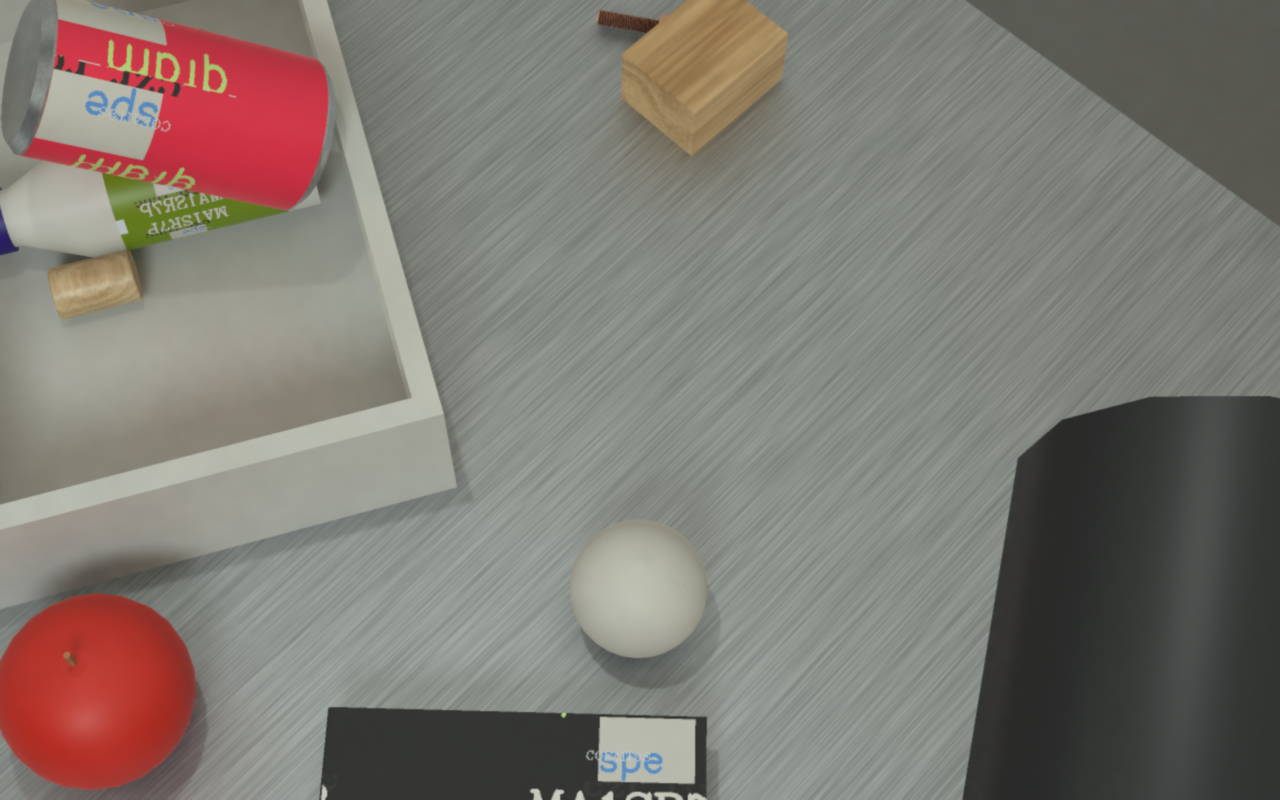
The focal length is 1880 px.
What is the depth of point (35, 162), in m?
0.891
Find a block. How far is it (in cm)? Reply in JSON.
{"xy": [703, 68], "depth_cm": 88.1}
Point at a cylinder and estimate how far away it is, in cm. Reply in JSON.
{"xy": [94, 284], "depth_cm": 83.8}
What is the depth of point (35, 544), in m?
0.753
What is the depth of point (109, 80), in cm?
73.4
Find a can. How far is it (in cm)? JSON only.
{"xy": [166, 104], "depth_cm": 74.7}
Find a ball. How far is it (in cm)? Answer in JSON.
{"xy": [638, 588], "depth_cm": 74.8}
